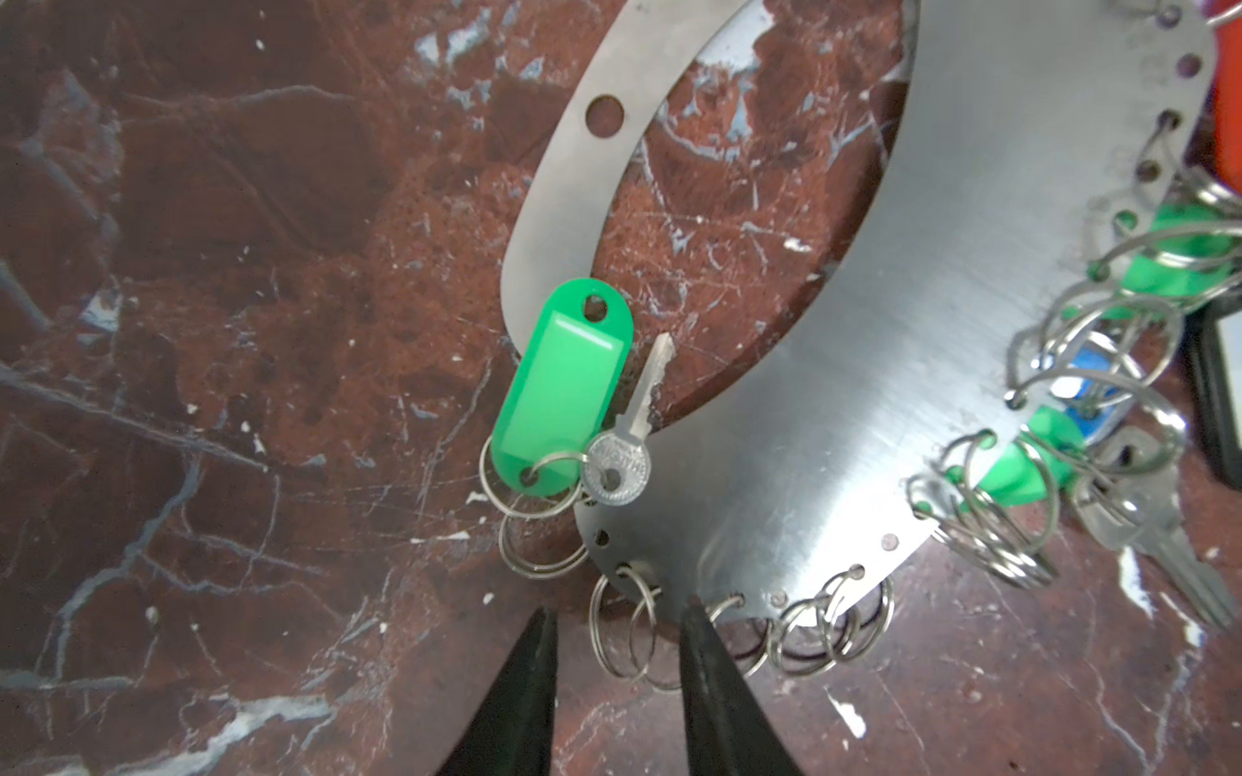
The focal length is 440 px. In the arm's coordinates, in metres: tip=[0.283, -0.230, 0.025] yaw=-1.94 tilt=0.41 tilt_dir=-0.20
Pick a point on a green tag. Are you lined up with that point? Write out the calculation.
Green tag: pixel (554, 408)
Spot straight below the gripper: (619, 597)
Offset right in the picture ≈ -0.015 m
Offset up in the picture ≈ 0.046 m
Picture right, in the arm's axes = (cos(yaw), sin(yaw)) = (cos(-1.94), sin(-1.94)) = (-0.361, -0.933)
Picture up, in the arm's axes = (-sin(yaw), cos(yaw)) = (0.933, -0.361)
Move = offset right × picture right + offset up × picture up = -0.015 × (-0.361, -0.933) + 0.046 × (0.933, -0.361) = (0.048, -0.003) m
Target = tip + move = (0.283, -0.230) + (0.048, -0.003) = (0.331, -0.233) m
Distance to move = √(0.048² + (-0.003)²) = 0.048 m
Lined up (within 0.02 m)? 0.048 ≥ 0.02, so no
